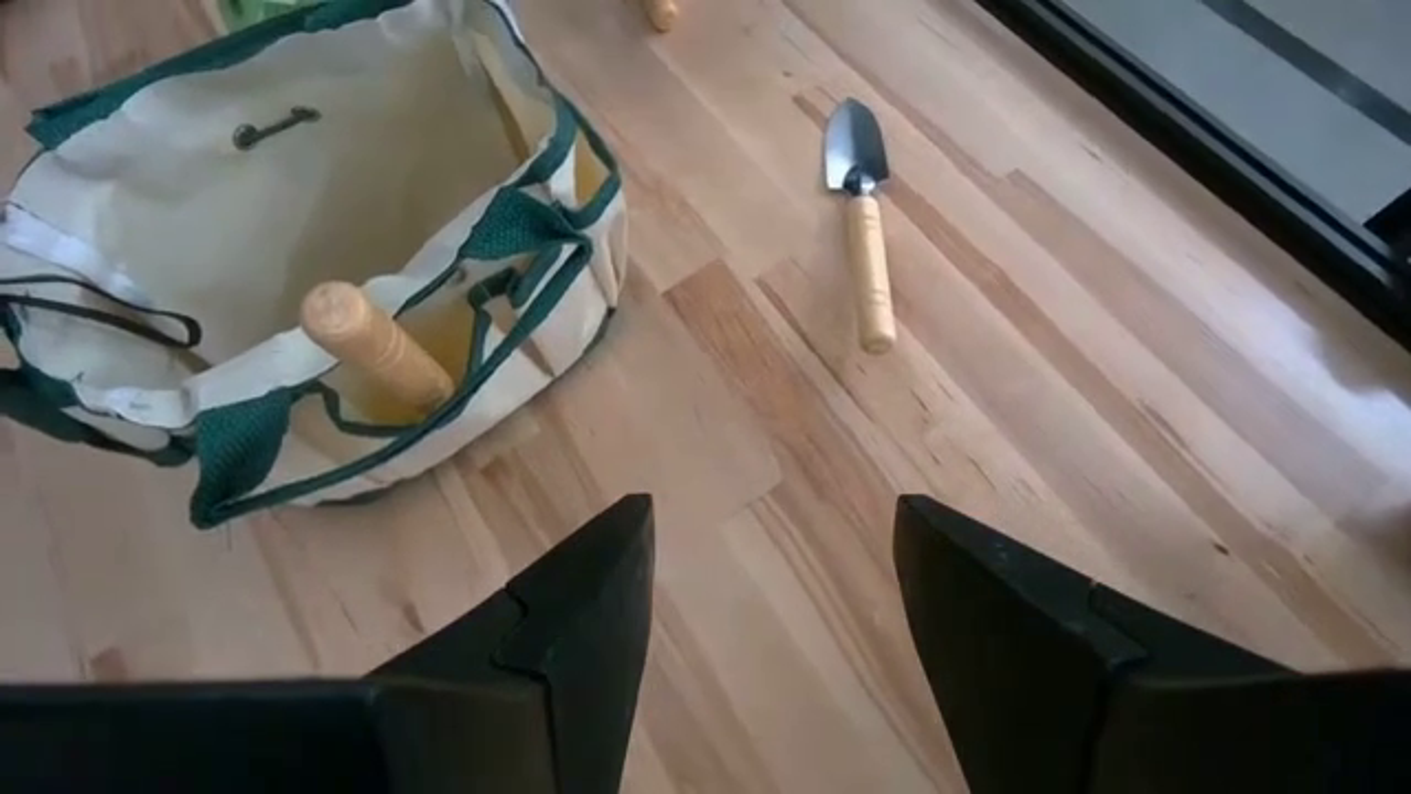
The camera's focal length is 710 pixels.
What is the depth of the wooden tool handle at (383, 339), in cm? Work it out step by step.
Actual size ≈ 1.5 cm
Endpoints: (359, 367), (397, 324)
Size in pixels = √((397 − 359)² + (367 − 324)²) = 57 px
Depth = focal length × actual size / size in pixels = 710 × 1.5 / 57 = 18.7 cm
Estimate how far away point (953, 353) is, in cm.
35.5
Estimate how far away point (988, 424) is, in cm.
34.0
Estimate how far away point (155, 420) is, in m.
0.214
